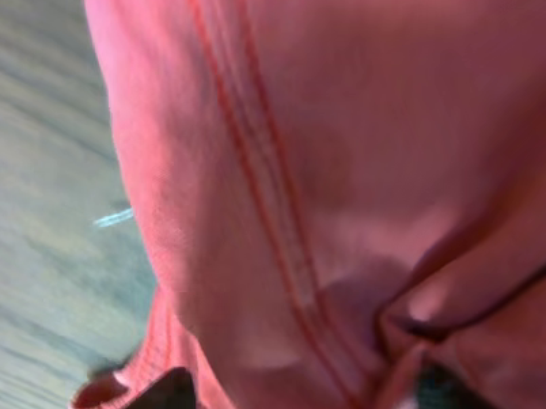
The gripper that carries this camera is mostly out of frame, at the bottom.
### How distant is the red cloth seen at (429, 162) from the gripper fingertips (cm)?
My estimate: 5.5 centimeters.

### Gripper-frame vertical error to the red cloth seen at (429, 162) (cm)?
Move the gripper 4.5 centimeters up.

